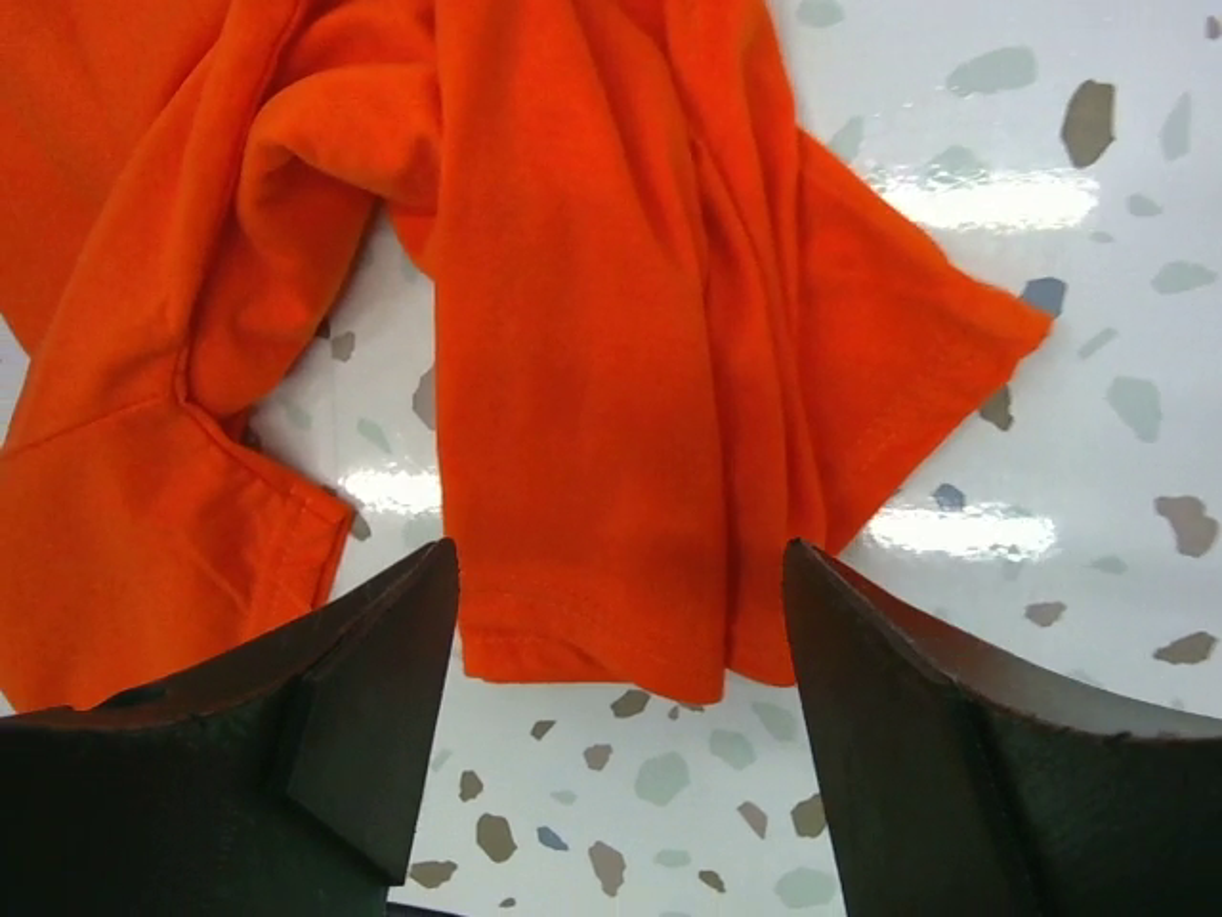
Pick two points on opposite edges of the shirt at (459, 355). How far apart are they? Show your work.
True size ≈ 26.6 cm
Edge pixels: (29, 355), (1024, 355)
Size in the image = 1024 − 29 = 995 px
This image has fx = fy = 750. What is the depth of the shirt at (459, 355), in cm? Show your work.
Distance from the camera = focal length × true size ÷ size in the image = 750 × 26.6 ÷ 995 = 20.1 cm
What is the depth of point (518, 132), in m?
0.168
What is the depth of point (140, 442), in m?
0.215
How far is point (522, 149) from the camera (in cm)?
16.9
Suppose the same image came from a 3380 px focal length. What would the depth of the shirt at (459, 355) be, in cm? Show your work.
Distance from the camera = focal length × true size ÷ size in the image = 3380 × 26.6 ÷ 995 = 90.4 cm
